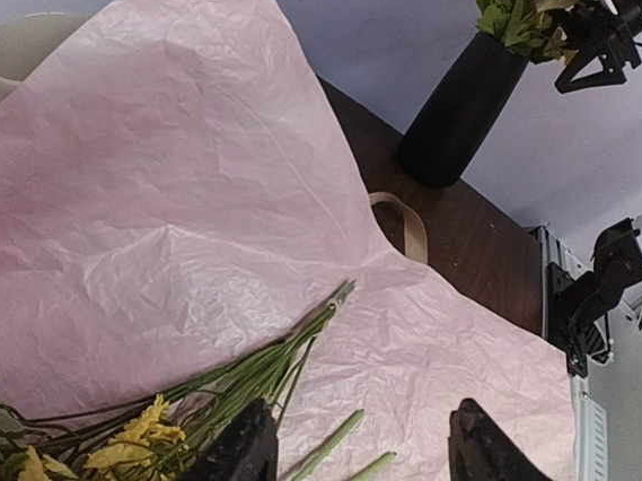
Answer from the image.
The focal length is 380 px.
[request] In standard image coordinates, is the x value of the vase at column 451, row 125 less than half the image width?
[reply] no
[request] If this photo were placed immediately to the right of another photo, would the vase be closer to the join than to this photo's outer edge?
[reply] no
